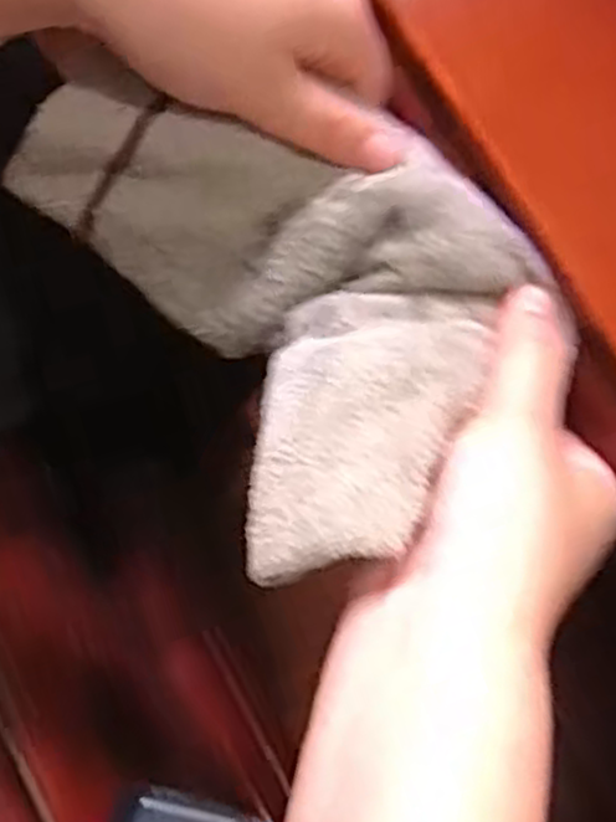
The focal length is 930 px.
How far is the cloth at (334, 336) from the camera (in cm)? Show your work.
Endpoints: (78, 83), (374, 560)
Actual size: about 16.7 cm
Apparent size = sqrt((374 - 78)^2 + (560 - 83)^2) = 561 px
Depth = focal length * actual size / apparent size = 930 * 16.7 / 561 = 27.7 cm
